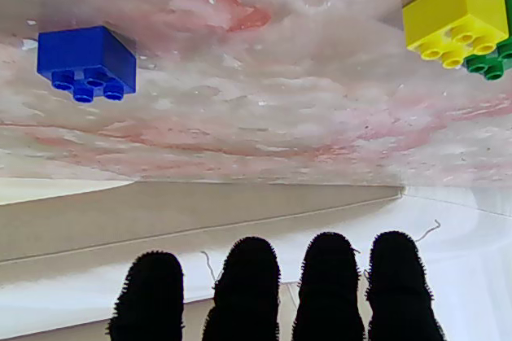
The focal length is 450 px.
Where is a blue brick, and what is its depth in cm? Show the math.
Position in the image: (85, 61)
Opposite edges: (83, 29), (89, 102)
Size in pixels = √((89 - 83)² + (102 - 29)²) = 73 px
Actual size ≈ 3.5 cm
Depth = focal length · actual size / size in pixels = 450 · 3.5 / 73 = 21.6 cm
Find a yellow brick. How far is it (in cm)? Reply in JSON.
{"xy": [457, 28], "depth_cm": 18.3}
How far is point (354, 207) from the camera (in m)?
0.602
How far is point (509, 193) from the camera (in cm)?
72.8
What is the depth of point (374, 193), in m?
0.617
